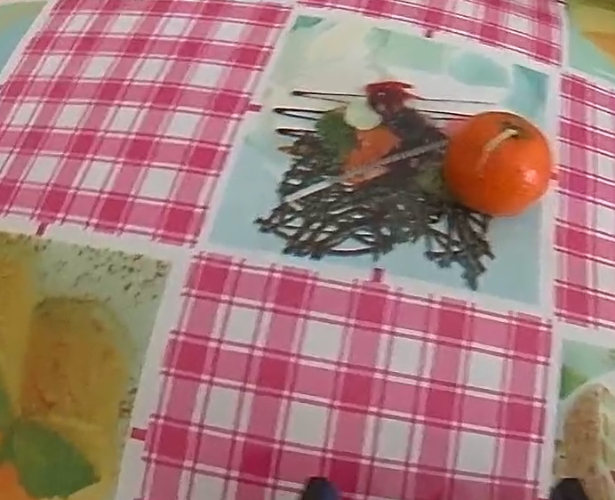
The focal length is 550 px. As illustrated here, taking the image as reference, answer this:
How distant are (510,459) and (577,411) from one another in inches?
1.14

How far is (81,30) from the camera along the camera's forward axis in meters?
0.228

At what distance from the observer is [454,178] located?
0.176 m

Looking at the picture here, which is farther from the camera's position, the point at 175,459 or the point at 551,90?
the point at 551,90

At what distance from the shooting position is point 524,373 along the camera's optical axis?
16.0cm

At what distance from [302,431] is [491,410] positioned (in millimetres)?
58

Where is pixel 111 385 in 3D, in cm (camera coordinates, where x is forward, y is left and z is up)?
(16.0, 6.3, -3.9)

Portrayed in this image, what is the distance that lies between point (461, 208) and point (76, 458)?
0.153 m

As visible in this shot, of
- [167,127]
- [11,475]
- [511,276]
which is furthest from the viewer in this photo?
[167,127]

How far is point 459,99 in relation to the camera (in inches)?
8.30

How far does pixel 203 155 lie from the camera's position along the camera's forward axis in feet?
0.644

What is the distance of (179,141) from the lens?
0.652ft

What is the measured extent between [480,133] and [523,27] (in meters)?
0.105

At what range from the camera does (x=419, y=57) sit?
220mm

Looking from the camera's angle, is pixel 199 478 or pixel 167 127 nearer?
pixel 199 478

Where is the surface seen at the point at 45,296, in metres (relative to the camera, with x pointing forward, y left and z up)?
(0.172, 0.091, -0.012)

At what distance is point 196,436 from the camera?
15.3 cm

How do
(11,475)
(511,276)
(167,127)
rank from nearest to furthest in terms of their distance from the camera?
(11,475) < (511,276) < (167,127)

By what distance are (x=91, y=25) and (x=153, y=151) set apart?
0.090 meters

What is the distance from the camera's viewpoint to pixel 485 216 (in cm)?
18.8

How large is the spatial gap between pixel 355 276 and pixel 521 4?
0.173 metres

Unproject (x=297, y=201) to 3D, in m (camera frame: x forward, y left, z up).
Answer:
(0.188, 0.004, 0.017)

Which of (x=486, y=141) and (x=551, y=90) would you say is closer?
(x=486, y=141)
